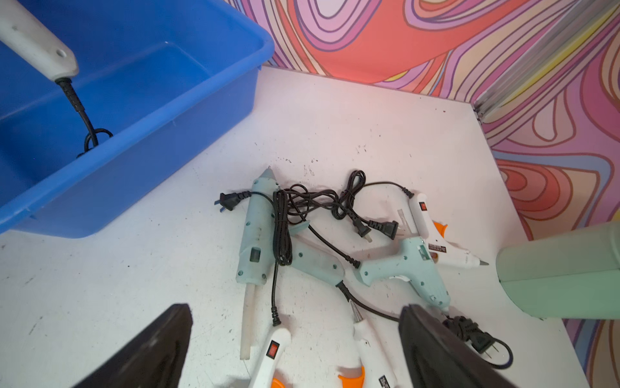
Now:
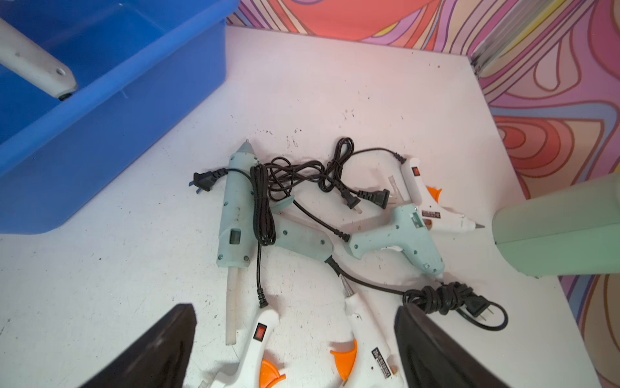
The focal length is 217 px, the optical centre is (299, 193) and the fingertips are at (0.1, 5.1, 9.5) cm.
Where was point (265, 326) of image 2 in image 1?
[278, 344]
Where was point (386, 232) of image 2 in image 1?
[394, 262]
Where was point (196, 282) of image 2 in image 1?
[214, 295]
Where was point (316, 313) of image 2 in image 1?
[325, 336]
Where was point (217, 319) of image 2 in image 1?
[232, 334]
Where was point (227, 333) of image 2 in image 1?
[242, 348]
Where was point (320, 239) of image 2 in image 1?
[333, 264]
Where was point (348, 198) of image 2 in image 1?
[359, 227]
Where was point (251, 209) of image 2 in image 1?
[271, 230]
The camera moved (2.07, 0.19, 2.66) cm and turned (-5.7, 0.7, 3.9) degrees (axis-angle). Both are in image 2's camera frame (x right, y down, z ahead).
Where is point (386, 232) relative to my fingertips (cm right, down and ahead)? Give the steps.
Same point in image 1: (394, 262)
Lens distortion: small
Corrected for the turn = (394, 262) rotated by (5.7, -0.7, -3.9) degrees = (392, 232)
Disparity in x = 392 - 386 = 6 px, too small to triangulate
Depth ~ 29.8 cm
Right of the camera ~ 12.0 cm
Down from the camera ~ 5.0 cm
Offset = (right, down, depth) - fingertips = (12.0, 5.0, 29.8) - (0.1, 5.1, 9.5) = (11.9, -0.1, 20.3) cm
Between the fingers? no
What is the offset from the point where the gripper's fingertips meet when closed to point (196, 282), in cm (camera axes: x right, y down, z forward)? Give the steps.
Same point in image 1: (214, 295)
Lens distortion: small
Corrected for the turn = (214, 295) rotated by (5.7, -0.7, -3.9) degrees = (221, 275)
Disparity in x = 221 - 196 = 25 px
Pixels from centre = 221 - 299 = -78 px
Depth = (focal length * move right - pixels from centre * move ahead) / disparity = (217 * 2.07 - (-78) * 2.66) / 25 = (449.19 - (-207.48)) / 25 = 656.67 / 25 = 26.3 cm
Right of the camera ~ -12.4 cm
Down from the camera ~ 9.9 cm
Offset = (right, down, depth) - fingertips = (-12.4, 9.9, 26.3) - (0.1, 5.1, 9.5) = (-12.5, 4.8, 16.8) cm
Between the fingers? no
